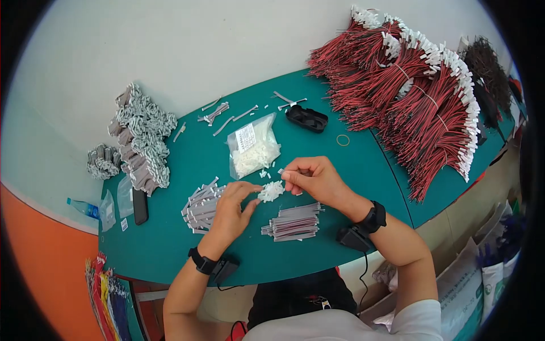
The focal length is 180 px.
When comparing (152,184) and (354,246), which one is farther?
(152,184)

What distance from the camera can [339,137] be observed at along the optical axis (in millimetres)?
404

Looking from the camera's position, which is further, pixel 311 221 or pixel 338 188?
pixel 311 221

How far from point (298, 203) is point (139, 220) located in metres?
0.515

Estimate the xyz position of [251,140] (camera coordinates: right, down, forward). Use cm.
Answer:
(-3.3, -5.8, 39.6)

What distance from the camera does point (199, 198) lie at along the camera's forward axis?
0.414 m

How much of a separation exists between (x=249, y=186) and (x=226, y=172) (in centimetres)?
13.4

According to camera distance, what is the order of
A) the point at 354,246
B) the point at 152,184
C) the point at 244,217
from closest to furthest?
the point at 354,246
the point at 244,217
the point at 152,184

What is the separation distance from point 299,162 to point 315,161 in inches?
1.10

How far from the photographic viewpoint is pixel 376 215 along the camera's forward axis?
23.2 centimetres

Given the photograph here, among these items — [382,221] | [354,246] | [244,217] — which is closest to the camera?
[382,221]

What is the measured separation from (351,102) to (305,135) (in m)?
0.157

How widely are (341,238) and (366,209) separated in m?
0.064

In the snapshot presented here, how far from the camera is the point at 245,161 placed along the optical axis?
0.408m

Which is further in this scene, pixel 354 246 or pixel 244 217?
pixel 244 217

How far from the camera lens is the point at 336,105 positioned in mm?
428

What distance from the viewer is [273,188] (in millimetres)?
386

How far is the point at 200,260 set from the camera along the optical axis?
0.901 ft

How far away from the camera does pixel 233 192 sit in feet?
1.063

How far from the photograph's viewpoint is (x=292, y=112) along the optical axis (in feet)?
1.471

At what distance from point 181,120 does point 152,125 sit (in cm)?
13.3

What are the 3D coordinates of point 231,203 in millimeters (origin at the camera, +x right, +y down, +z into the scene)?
(-62, 68, 304)

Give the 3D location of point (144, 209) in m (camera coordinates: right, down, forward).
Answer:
(-0.407, 0.145, 0.466)
